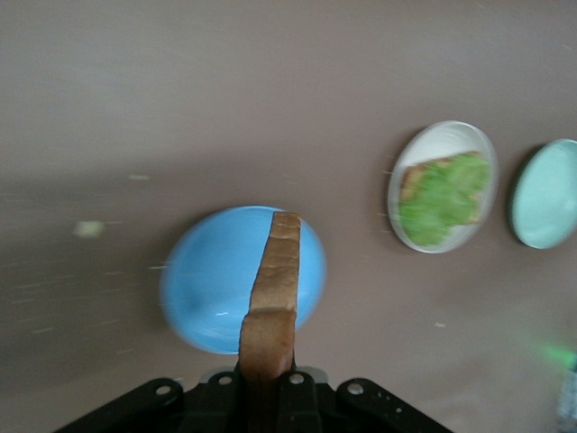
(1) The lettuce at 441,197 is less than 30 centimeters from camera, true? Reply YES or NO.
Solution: NO
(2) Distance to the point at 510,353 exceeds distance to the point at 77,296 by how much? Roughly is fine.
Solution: From the viewpoint, the point at 510,353 is farther than the point at 77,296 by approximately 38 centimeters.
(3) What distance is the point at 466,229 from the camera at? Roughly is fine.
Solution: The range from the camera to the point at 466,229 is 58 centimeters.
